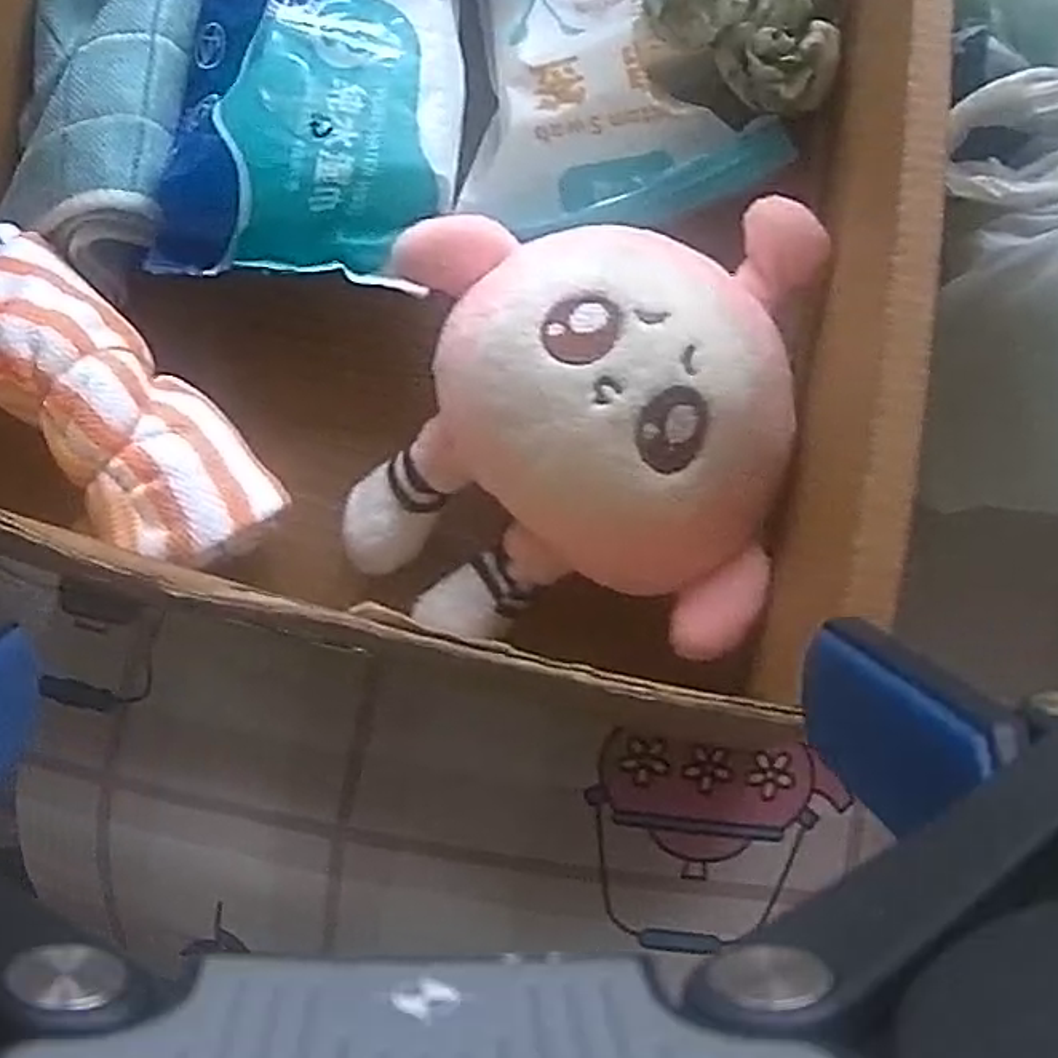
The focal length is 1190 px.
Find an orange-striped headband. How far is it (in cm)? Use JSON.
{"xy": [120, 411], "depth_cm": 31.0}
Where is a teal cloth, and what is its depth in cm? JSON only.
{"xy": [104, 11], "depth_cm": 35.7}
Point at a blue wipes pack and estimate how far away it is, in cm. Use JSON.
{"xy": [314, 111], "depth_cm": 33.0}
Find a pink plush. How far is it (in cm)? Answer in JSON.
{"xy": [619, 398], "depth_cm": 27.2}
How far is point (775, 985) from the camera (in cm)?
5.9
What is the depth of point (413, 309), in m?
0.352
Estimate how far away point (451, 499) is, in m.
0.325
